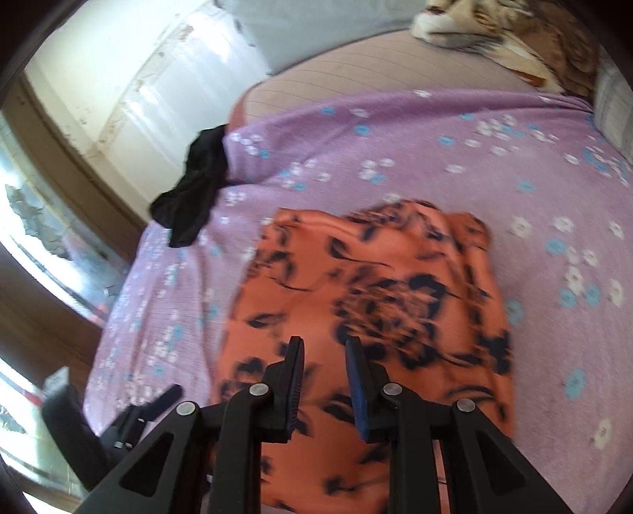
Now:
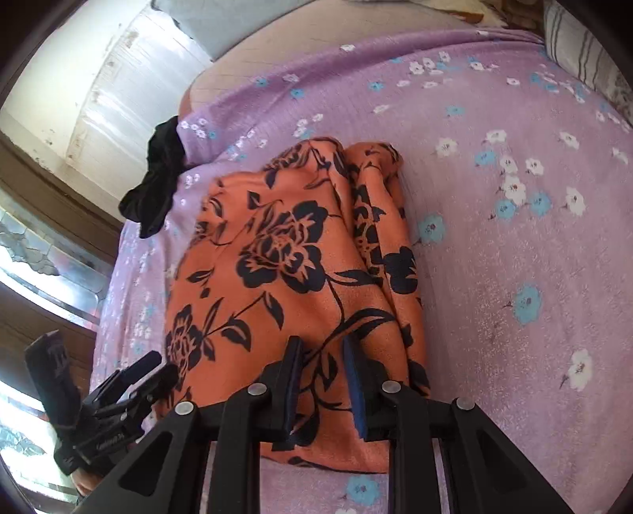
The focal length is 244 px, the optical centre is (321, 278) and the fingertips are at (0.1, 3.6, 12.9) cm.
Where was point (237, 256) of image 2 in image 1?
[329, 314]
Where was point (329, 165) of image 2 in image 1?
[441, 237]
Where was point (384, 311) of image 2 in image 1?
[486, 391]
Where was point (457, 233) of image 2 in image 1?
[530, 319]
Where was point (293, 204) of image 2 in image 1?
[403, 272]
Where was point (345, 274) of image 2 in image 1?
[459, 355]
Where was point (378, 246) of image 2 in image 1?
[480, 328]
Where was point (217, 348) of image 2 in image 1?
[314, 423]
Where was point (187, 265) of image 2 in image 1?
[244, 303]
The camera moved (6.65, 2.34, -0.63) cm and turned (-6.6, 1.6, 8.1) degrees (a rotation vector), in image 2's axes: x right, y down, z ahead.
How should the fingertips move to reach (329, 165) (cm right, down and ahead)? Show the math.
Same point in image 1: (441, 237)
Lens distortion: too large to triangulate
Depth by eye ≈ 16.4 cm
Right of the camera ≈ 0.6 cm
Down from the camera ≈ -8.3 cm
Offset = (right, down, depth) − fingertips = (0.6, -8.3, 16.4) − (0.1, 3.6, 12.9) = (0.5, -11.9, 3.5) cm
Would the fingertips close on that exact spot? no
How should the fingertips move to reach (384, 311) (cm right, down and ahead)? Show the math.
Same point in image 1: (486, 391)
Lens distortion: too large to triangulate
Depth by eye ≈ 11.2 cm
Right of the camera = (x − centre x) × depth ÷ focal length = (384 − 321) × 11.2 ÷ 244 = 2.9 cm
Down from the camera = (y − centre y) × depth ÷ focal length = (311 − 278) × 11.2 ÷ 244 = 1.5 cm
Offset = (right, down, depth) − fingertips = (2.9, 1.5, 11.2) − (0.1, 3.6, 12.9) = (2.8, -2.1, -1.7) cm
Would the fingertips close on that exact spot? no
